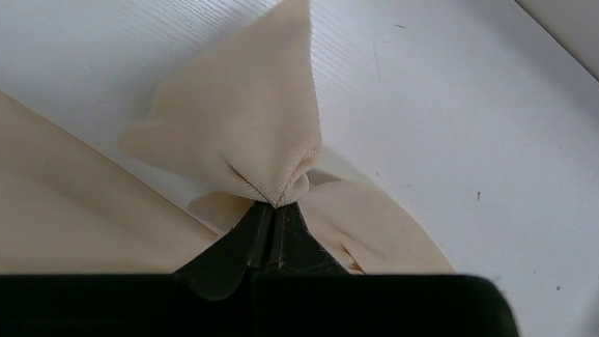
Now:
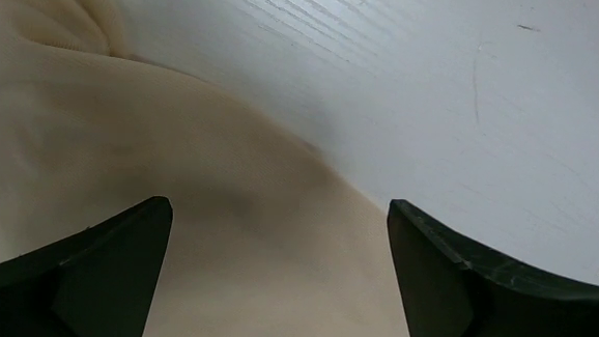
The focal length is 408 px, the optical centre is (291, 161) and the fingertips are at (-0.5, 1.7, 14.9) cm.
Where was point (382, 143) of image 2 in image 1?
[324, 90]
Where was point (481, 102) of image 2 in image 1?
[380, 67]
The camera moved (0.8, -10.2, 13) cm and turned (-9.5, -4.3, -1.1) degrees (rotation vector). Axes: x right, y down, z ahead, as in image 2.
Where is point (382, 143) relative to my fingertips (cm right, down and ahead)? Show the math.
Same point in image 1: (324, 90)
Lens distortion: small
With the camera's turn undone = (324, 90) rotated by (9.5, 4.3, 1.1) degrees = (359, 17)
Parallax in y = 17 - 143 = -126 px
Pixels from centre = 17 - 161 = -144 px
Depth = (focal length · move down - pixels from centre · move ahead) / parallax = (408 · (-10.2) - (-144) · 13) / (-126) = (-4161.6 - (-1872)) / (-126) = -2289.6 / (-126) = 18.2 cm
Right of the camera = (x - centre x) · depth / focal length = (382 - 291) · 18.2 / 408 = 4.1 cm
Down from the camera = (y - centre y) · depth / focal length = (143 - 161) · 18.2 / 408 = -0.8 cm
From the fingertips = (right, down, depth) - fingertips = (4.1, -0.8, 18.2) - (-0.5, 1.7, 14.9) = (4.6, -2.5, 3.3) cm
Between the fingers? no
